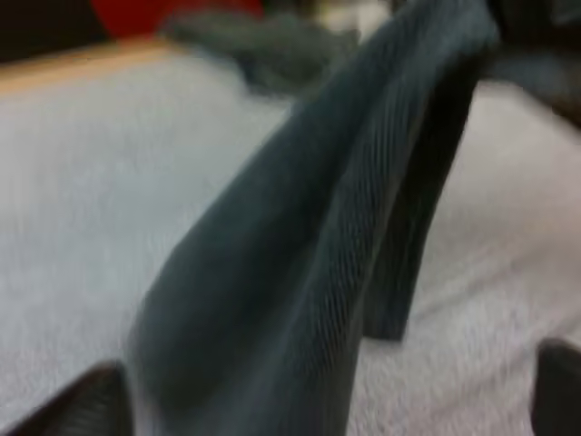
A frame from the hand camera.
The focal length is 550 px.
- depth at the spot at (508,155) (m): 0.488
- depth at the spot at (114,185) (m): 0.404
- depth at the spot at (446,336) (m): 0.380
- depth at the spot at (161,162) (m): 0.423
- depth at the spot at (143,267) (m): 0.373
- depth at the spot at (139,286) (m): 0.365
